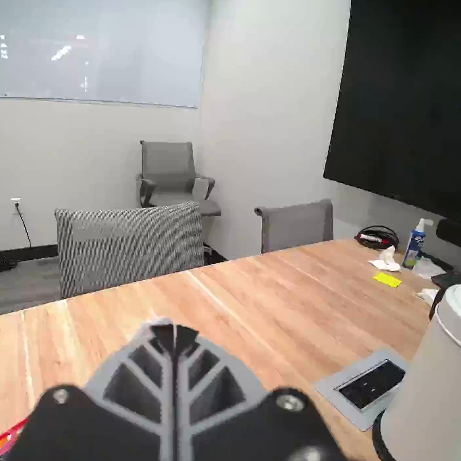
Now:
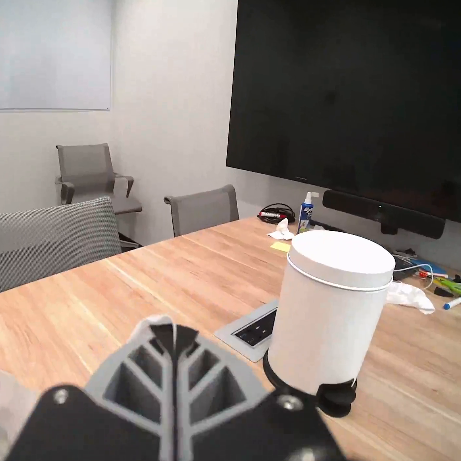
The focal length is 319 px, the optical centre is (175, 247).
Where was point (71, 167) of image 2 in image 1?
[153, 164]
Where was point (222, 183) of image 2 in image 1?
[318, 196]
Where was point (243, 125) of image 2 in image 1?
[348, 134]
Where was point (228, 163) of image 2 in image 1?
[327, 175]
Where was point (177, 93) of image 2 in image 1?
[272, 95]
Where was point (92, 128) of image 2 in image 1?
[177, 126]
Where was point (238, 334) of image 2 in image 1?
[342, 390]
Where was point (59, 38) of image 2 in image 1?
[152, 31]
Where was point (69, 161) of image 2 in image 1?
[152, 157]
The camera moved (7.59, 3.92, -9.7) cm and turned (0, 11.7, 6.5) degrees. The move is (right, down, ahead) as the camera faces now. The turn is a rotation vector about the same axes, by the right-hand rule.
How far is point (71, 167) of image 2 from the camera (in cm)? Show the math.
In image 1: (153, 164)
Lens distortion: small
Without the rotation = (153, 164) rotated by (0, -11.7, -6.5) degrees = (76, 168)
Parallax in x = 76 - 71 = 5 px, too small to triangulate
Depth ≈ 247.3 cm
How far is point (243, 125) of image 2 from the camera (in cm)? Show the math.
In image 1: (348, 134)
Lens distortion: too large to triangulate
Depth ≈ 153.7 cm
